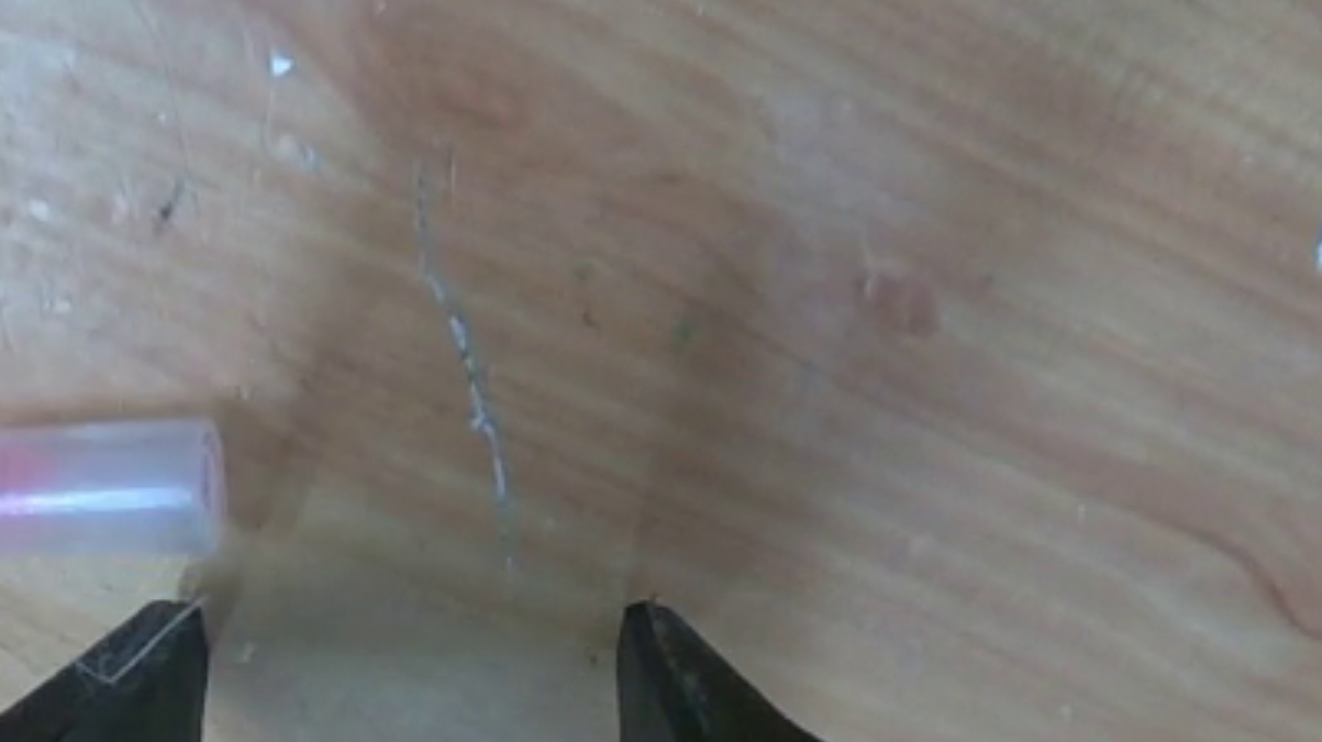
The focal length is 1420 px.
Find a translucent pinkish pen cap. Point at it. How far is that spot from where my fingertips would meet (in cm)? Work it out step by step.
Where the fingertips would meet: pixel (411, 644), depth ≈ 14.9 cm
Translucent pinkish pen cap: pixel (31, 489), depth ≈ 14.7 cm
Ahead = object depth - fingertip depth = 14.7 - 14.9 = -0.2 cm
Right of the fingertips ≈ -3.9 cm
Down from the fingertips ≈ -1.6 cm
Total distance = √(ahead² + right² + down²) = √((-0.2)² + (-3.9)² + (-1.6)²) = 4.2 cm
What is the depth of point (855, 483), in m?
0.146
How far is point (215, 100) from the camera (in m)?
0.134
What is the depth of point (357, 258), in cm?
13.9
